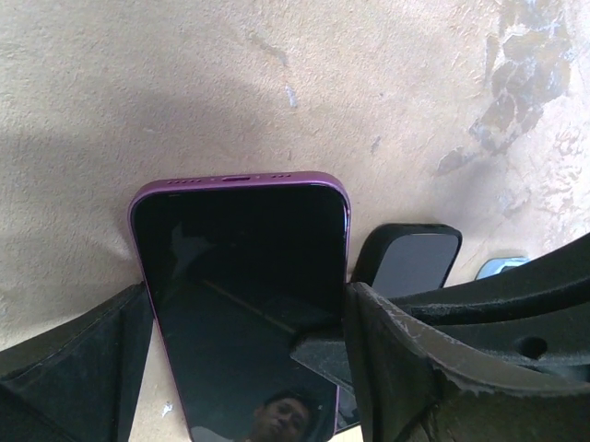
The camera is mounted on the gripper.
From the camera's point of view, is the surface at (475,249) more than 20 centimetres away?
Yes
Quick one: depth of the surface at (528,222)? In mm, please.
311 millimetres
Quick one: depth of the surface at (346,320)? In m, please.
0.146 metres
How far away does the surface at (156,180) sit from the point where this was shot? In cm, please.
13.1 centimetres
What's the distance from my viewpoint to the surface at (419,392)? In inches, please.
3.1 inches
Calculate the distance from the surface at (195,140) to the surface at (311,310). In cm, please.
7.5 centimetres
